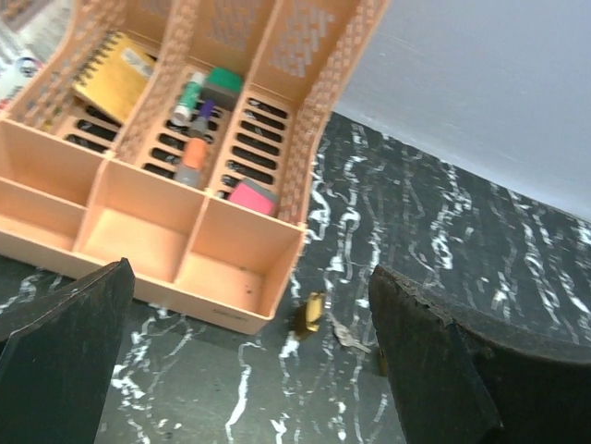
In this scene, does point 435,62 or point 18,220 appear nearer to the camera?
point 18,220

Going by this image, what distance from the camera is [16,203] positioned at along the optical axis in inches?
11.33

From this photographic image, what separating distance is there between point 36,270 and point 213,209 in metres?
0.154

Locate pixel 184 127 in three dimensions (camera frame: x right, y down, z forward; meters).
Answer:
(-0.128, -0.108, 0.448)

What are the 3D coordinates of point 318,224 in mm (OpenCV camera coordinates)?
(24, 3, 457)

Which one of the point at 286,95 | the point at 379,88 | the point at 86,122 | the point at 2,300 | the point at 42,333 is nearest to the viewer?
the point at 42,333

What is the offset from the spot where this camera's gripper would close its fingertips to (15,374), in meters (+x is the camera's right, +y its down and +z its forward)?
(-0.037, 0.011, -0.076)

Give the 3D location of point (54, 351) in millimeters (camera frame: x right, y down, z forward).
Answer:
(-56, 30, 87)

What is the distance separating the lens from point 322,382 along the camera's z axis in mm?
357

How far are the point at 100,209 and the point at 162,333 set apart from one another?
11.4 cm

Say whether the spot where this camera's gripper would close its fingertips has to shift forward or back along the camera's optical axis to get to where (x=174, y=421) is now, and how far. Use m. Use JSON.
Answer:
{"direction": "forward", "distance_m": 0.142}

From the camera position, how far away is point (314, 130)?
1.345 ft

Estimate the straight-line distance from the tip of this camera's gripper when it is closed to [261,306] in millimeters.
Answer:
215

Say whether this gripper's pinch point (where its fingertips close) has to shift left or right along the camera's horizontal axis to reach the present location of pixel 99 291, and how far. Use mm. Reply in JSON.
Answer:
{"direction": "left", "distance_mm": 41}

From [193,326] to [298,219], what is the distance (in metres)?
0.129

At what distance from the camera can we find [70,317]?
9.5cm

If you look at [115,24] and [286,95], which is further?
[286,95]

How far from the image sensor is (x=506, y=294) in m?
0.522

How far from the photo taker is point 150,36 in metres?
0.478

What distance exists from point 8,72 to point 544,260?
680mm

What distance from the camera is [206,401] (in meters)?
0.307

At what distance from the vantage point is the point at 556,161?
25.29 inches

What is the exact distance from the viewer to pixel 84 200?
0.319 metres

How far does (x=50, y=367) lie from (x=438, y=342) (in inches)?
3.55

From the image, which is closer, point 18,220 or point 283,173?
point 18,220

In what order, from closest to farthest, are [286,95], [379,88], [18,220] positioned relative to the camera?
1. [18,220]
2. [286,95]
3. [379,88]

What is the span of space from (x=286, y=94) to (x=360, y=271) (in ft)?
0.812
